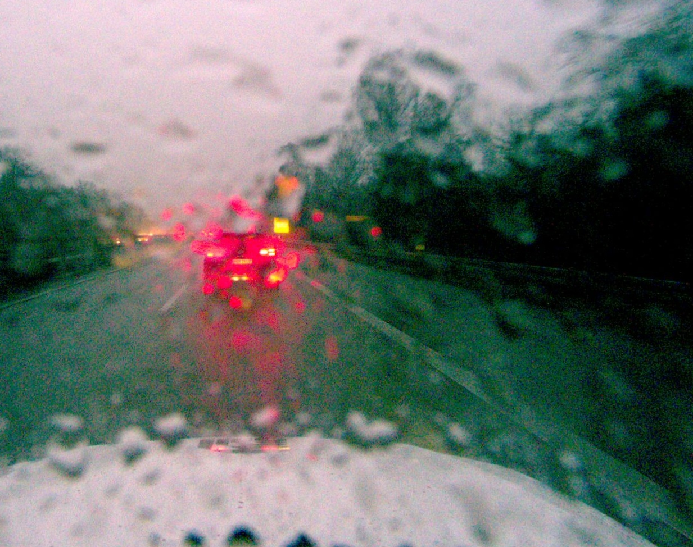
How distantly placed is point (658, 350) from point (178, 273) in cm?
837

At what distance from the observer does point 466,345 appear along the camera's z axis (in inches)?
303

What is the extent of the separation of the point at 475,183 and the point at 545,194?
7.38 m

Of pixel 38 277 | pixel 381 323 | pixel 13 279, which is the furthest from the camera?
pixel 38 277

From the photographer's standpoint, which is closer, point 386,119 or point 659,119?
point 659,119

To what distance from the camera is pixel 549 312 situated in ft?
38.2

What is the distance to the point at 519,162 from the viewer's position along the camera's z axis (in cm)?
6456

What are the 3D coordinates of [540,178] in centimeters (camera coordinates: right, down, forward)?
(654, -339, 2085)

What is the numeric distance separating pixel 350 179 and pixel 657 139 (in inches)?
1075

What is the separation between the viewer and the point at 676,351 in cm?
781

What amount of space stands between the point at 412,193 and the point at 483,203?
29925 millimetres

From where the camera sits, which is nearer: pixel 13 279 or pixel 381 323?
pixel 381 323

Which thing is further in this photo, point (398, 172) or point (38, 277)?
point (398, 172)

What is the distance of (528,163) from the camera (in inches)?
2535

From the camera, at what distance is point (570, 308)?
37.1 ft

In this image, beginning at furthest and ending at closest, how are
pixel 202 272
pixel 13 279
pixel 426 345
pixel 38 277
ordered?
pixel 38 277
pixel 13 279
pixel 202 272
pixel 426 345

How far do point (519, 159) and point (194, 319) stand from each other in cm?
5914

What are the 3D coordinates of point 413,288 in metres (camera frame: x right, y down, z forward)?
(2.19, 0.46, 20.56)

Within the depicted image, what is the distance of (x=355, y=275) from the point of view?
116ft

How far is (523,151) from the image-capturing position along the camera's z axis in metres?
64.1

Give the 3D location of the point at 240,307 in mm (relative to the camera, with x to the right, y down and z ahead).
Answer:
(-2370, 723, 11764)

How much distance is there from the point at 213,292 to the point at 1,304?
4.54m

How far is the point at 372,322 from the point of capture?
31.4 ft
